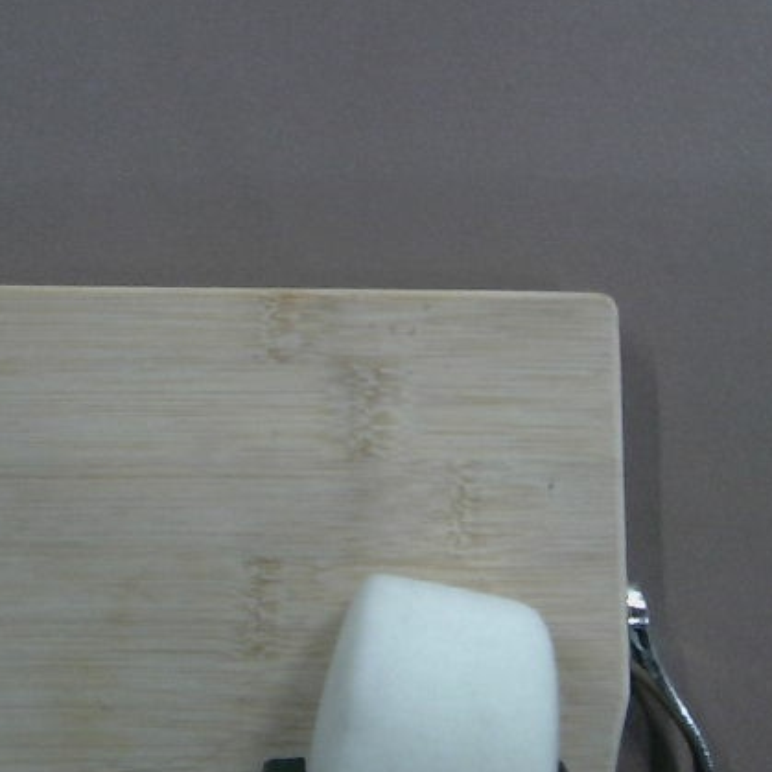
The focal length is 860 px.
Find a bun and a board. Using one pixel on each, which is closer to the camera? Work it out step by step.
Bun: pixel (430, 684), depth ≈ 13.5 cm
Board: pixel (133, 491), depth ≈ 16.7 cm
Compare the depths: 13.5 < 16.7
Closer: bun
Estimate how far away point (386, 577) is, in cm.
15.6
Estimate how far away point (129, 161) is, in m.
0.191
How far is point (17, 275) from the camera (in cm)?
18.8
